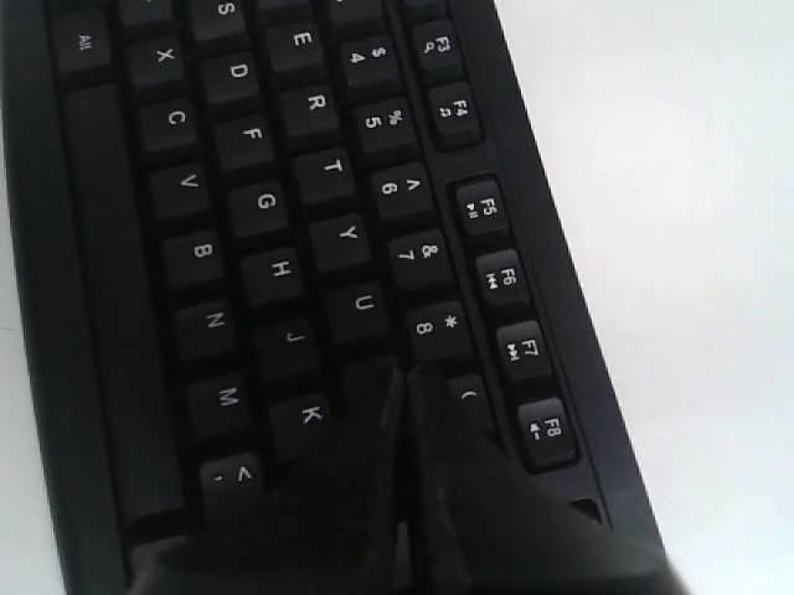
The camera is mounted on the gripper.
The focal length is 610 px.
How far is the keyboard @ (274, 197) beyond where the jaws currently end, along the gripper axis?
0.057 meters
Give the lateral move that would center the gripper on the keyboard @ (274, 197).
left: 0.033 meters
Measure how far the keyboard @ (274, 197) sits above or below the gripper's centerline in the wrist view.
up: 0.036 meters
